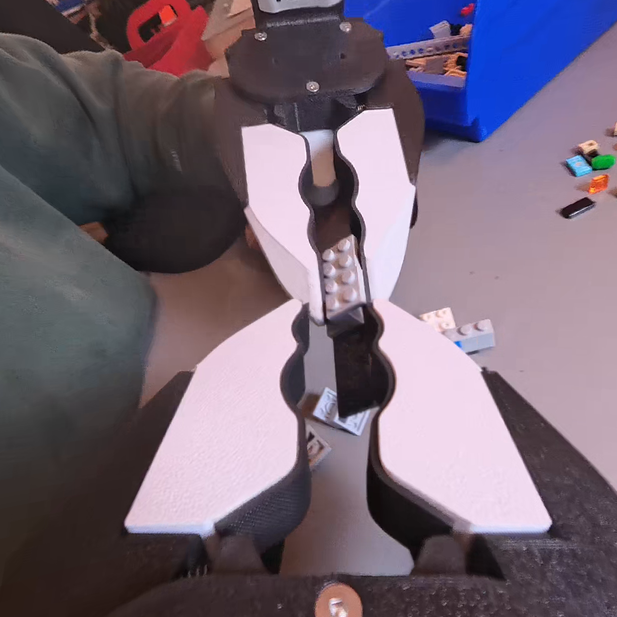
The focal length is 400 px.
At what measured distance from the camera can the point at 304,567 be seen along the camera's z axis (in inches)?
6.76

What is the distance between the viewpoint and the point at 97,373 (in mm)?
260

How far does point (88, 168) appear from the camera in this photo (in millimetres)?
369

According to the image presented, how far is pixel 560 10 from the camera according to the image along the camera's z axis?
269 mm

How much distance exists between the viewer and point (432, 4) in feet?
1.408

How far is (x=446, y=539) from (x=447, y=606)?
12 mm

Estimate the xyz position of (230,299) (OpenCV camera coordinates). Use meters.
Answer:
(-0.057, -0.005, 0.309)

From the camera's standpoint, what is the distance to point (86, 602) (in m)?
0.054

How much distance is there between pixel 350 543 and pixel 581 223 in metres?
0.209

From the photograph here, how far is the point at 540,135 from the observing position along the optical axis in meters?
0.276

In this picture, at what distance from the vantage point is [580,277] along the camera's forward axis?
199mm

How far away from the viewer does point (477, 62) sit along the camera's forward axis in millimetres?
246

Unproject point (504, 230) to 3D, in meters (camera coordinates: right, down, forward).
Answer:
(0.120, -0.046, 0.238)

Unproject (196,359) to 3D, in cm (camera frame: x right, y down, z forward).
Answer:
(-7.6, 3.7, 28.5)
